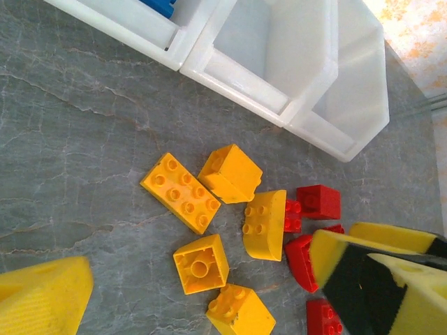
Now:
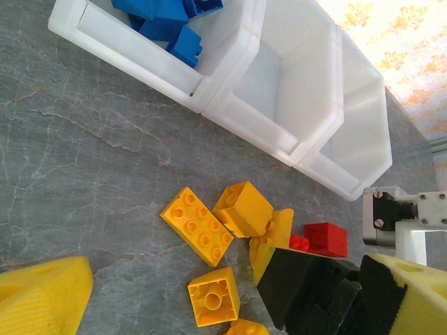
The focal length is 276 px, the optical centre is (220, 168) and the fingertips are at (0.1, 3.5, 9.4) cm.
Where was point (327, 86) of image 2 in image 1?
[321, 36]
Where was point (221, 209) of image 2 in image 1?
[206, 174]
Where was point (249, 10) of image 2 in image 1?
out of view
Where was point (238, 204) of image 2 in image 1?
[224, 169]
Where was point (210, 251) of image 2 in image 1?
[196, 219]
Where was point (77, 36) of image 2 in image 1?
out of view
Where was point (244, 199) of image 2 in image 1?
[231, 164]
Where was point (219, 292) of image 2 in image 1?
[206, 259]
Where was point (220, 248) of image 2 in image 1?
[206, 215]
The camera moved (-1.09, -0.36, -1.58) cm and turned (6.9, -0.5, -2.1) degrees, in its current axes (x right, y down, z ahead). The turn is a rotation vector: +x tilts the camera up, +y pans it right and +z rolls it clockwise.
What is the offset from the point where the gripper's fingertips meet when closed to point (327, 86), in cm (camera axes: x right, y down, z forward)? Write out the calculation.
Match in image 1: (321, 36)
Lens distortion: small
Corrected for the turn = (321, 36) rotated by (-6.9, 0.5, 2.1) degrees = (323, 78)
Disparity in y = 78 - 86 = -8 px, too small to triangulate
Depth ~ 28.9 cm
Right of the camera ~ 11.4 cm
Down from the camera ~ -8.7 cm
Offset = (right, down, depth) - fingertips = (11.4, -8.7, 28.9) - (0.1, 3.5, 9.4) = (11.3, -12.2, 19.5) cm
If I closed now, would that point be between the fingertips? no
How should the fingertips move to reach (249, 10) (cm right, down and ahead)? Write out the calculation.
Match in image 1: out of view, so can't triangulate
Depth ~ 22.4 cm
Right of the camera = (x - centre x) * depth / focal length = (249 - 220) * 22.4 / 276 = 2.4 cm
Down from the camera = (y - centre y) * depth / focal length = (10 - 168) * 22.4 / 276 = -12.8 cm
Offset = (right, down, depth) - fingertips = (2.4, -12.8, 22.4) - (0.1, 3.5, 9.4) = (2.3, -16.3, 13.0) cm
If I closed now, would that point be between the fingertips? no
